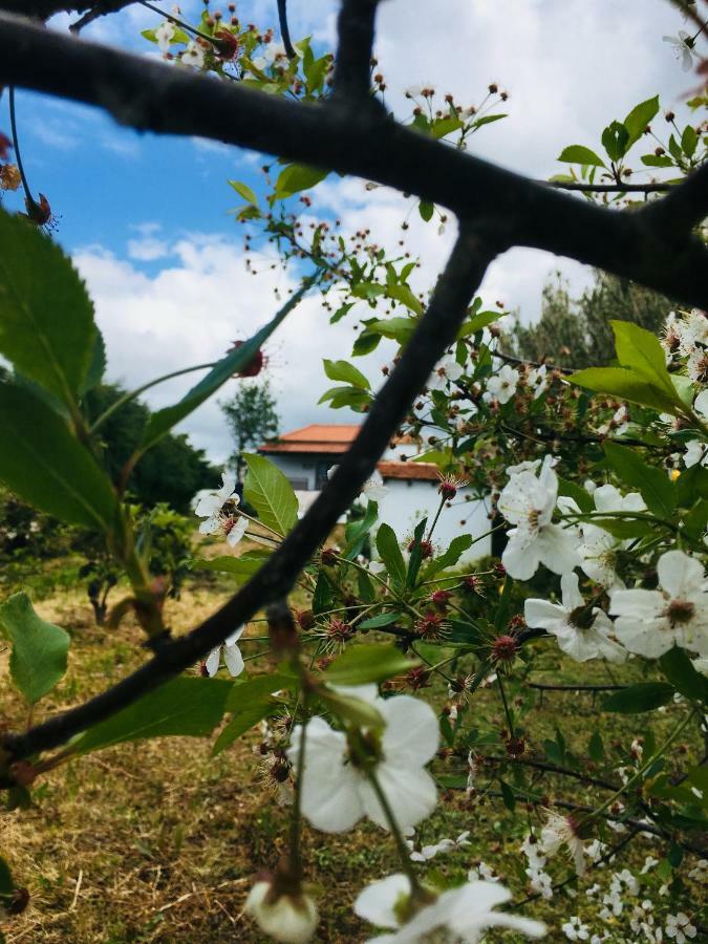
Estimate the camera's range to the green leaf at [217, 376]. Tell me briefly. About 10 inches from the camera.
